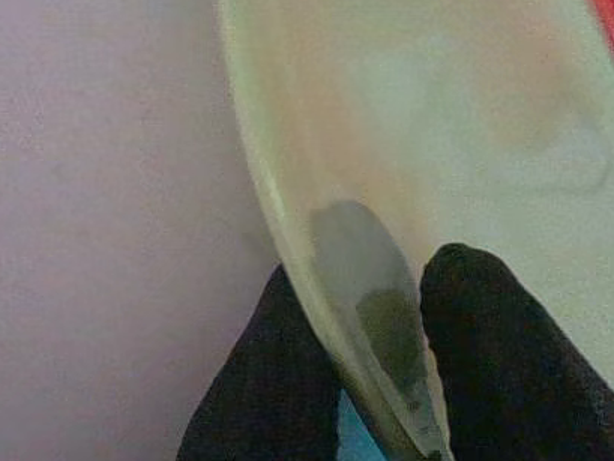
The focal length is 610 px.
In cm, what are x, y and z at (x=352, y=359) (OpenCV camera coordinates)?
(0.6, 1.6, 7.4)

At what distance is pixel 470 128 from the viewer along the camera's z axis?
15.3cm

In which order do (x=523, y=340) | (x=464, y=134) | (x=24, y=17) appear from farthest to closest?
(x=464, y=134) > (x=24, y=17) > (x=523, y=340)

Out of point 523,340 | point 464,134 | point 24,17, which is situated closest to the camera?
point 523,340

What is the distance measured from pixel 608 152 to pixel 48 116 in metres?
0.19

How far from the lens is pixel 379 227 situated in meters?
0.11

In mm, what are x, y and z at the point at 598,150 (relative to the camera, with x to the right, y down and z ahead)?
(101, -27, 206)

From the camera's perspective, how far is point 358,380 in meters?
0.07

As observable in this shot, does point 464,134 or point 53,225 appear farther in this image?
point 464,134

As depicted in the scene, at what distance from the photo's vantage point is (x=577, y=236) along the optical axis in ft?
0.59

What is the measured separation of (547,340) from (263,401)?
0.03 meters

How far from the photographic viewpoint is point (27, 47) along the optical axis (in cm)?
9.7

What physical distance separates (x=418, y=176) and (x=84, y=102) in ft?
0.22

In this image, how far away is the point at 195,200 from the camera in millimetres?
105

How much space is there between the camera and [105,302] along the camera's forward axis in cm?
9.1

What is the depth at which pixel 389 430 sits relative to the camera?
0.07 metres

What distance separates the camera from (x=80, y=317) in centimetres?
8.8

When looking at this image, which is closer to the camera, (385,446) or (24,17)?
(385,446)

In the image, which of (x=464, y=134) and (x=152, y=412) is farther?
(x=464, y=134)

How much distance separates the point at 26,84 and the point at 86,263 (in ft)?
0.10

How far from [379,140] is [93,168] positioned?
0.174 ft

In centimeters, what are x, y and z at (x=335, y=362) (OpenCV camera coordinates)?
(0.4, 1.6, 7.3)
